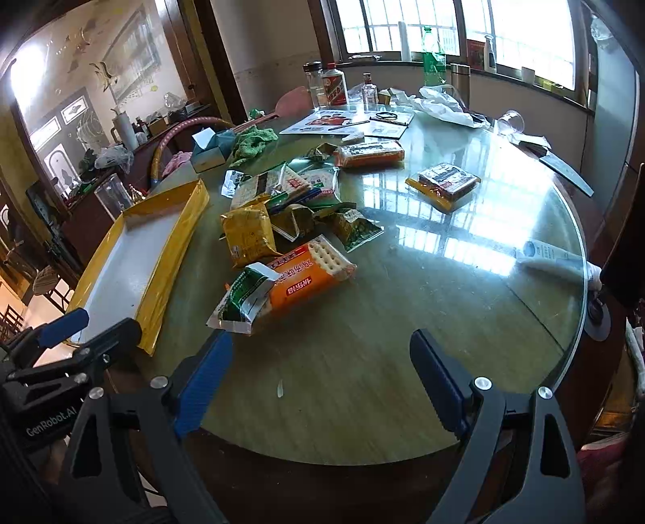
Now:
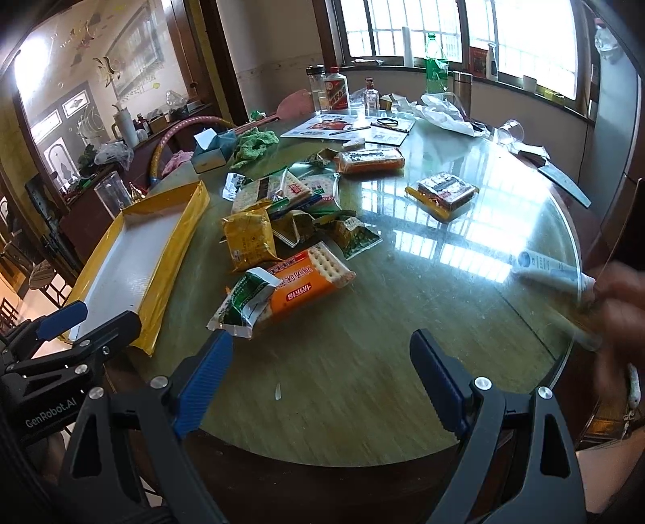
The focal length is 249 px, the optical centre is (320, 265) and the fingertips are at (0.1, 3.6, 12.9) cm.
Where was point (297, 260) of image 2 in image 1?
[297, 254]
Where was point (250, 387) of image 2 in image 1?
[253, 385]
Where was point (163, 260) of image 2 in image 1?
[162, 259]
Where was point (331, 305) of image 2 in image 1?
[332, 299]
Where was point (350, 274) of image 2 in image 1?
[352, 266]
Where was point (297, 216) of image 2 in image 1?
[296, 210]
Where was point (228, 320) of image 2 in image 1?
[227, 316]
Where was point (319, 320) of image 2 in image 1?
[320, 315]
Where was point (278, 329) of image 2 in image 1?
[279, 324]
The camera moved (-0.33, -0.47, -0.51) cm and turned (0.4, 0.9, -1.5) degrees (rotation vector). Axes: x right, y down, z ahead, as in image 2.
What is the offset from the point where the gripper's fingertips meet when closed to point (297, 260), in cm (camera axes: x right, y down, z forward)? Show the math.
Same point in image 1: (297, 254)
Lens distortion: small
Without the rotation = (297, 254) rotated by (-0.4, -0.9, 1.5) degrees = (293, 255)
Disparity in y = 255 - 260 = -5 px, too small to triangulate
Depth by eye ~ 25.0 cm
Right of the camera = (x - centre x) * depth / focal length = (297 - 320) * 25.0 / 249 = -2.3 cm
Down from the camera = (y - centre y) * depth / focal length = (260 - 265) * 25.0 / 249 = -0.5 cm
From the fingertips = (right, down, depth) - fingertips = (-2.3, -0.5, 25.0) - (0.1, 3.6, 12.9) = (-2.4, -4.1, 12.1) cm
Would closing now pinch that exact spot? no
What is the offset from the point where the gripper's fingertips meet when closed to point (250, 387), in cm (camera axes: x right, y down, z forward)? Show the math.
Same point in image 1: (253, 385)
Lens distortion: too large to triangulate
Depth by eye ~ 21.7 cm
Right of the camera ~ -6.9 cm
Down from the camera ~ 12.1 cm
From the fingertips = (right, down, depth) - fingertips = (-6.9, 12.1, 21.7) - (0.1, 3.6, 12.9) = (-7.0, 8.5, 8.8) cm
Would closing now pinch that exact spot? no
